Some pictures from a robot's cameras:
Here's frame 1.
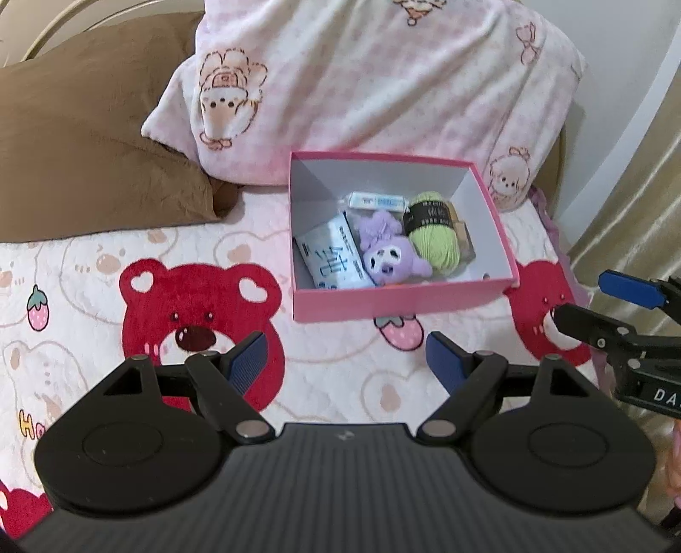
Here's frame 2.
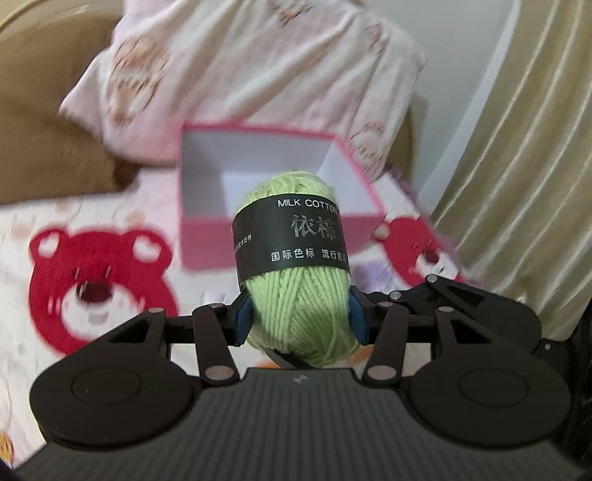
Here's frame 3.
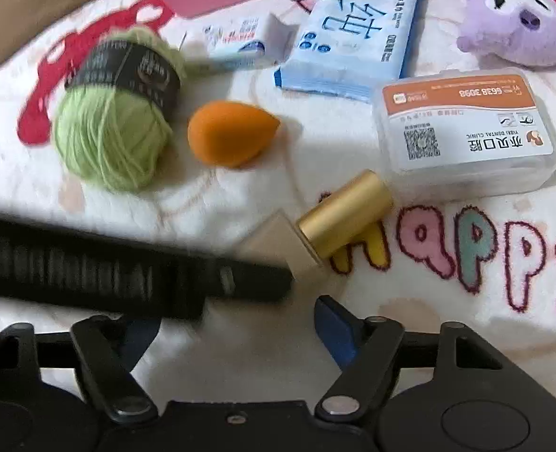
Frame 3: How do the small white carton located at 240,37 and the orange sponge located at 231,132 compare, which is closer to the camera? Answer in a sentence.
Comparing the small white carton located at 240,37 and the orange sponge located at 231,132, the smaller distance from the camera belongs to the orange sponge.
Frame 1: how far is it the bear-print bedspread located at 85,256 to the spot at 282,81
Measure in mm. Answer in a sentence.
The 3D distance between the bear-print bedspread located at 85,256 and the spot at 282,81 comes to 405 mm.
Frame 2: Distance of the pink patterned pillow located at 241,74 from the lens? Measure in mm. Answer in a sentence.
The pink patterned pillow located at 241,74 has a depth from the camera of 402 mm.
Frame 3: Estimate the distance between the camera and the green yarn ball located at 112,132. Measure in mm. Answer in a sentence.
Along the camera's viewing axis, the green yarn ball located at 112,132 is 181 mm out.
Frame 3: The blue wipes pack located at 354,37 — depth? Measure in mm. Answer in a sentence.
Relative to the camera, the blue wipes pack located at 354,37 sits at a depth of 198 mm.
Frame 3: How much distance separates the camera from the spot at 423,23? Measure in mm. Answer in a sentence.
Judging by eye, the spot at 423,23 is 202 mm from the camera.
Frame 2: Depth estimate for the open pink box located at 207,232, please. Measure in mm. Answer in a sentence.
Looking through the camera, the open pink box located at 207,232 is about 292 mm away.
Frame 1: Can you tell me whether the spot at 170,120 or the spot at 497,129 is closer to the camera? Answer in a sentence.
Comparing the spot at 170,120 with the spot at 497,129, the nearer to the camera is the spot at 170,120.
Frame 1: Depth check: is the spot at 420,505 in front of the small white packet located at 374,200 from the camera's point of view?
Yes
